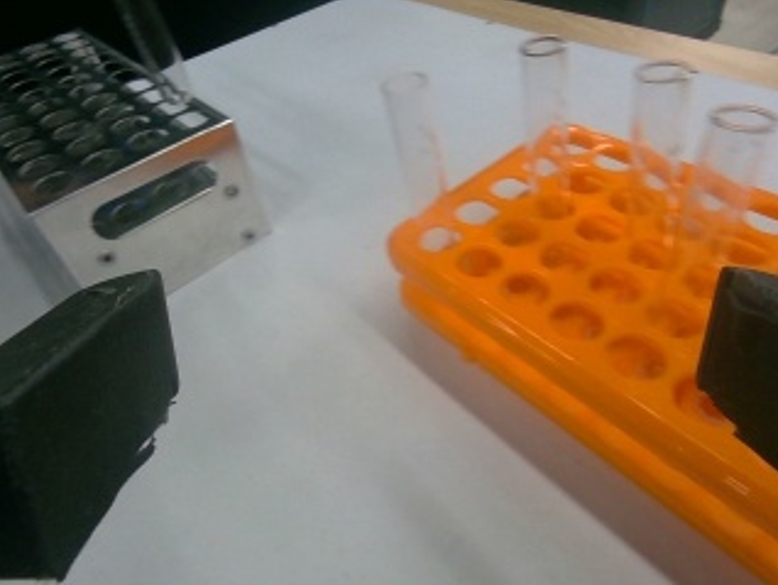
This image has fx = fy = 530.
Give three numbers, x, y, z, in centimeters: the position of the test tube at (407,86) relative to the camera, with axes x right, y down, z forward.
(0.3, -6.8, 17.5)
